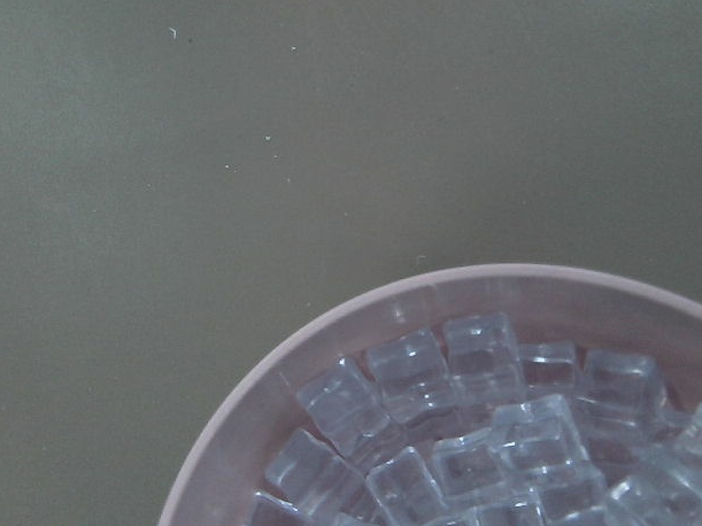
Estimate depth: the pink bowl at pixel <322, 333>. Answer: around 15.0 cm
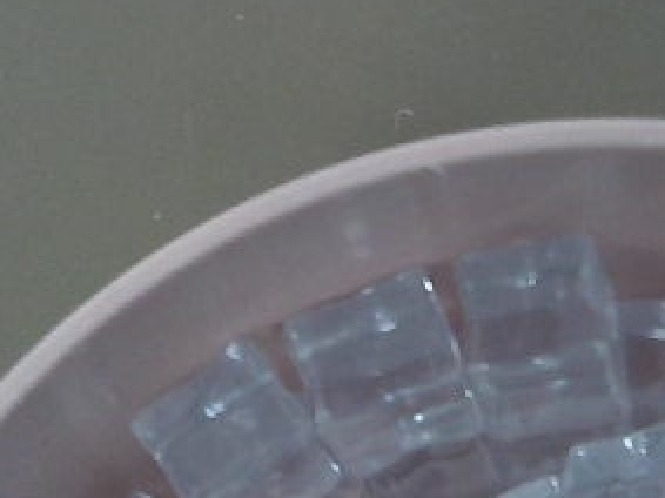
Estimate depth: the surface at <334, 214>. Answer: around 13.7 cm
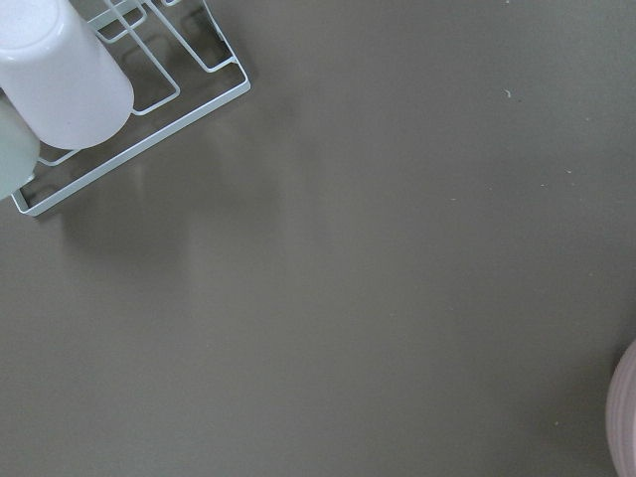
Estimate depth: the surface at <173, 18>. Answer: around 42.2 cm
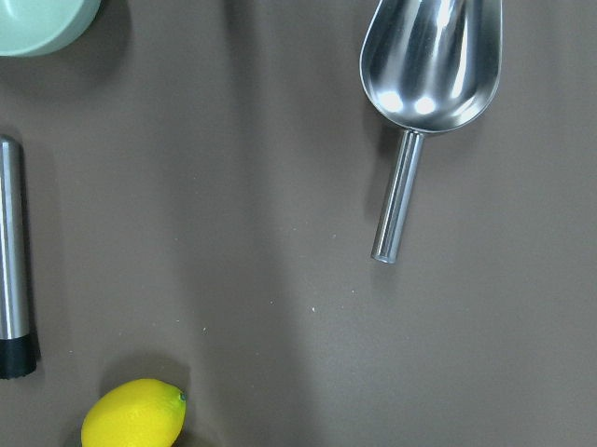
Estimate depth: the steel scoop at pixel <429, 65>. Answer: around 32.8 cm
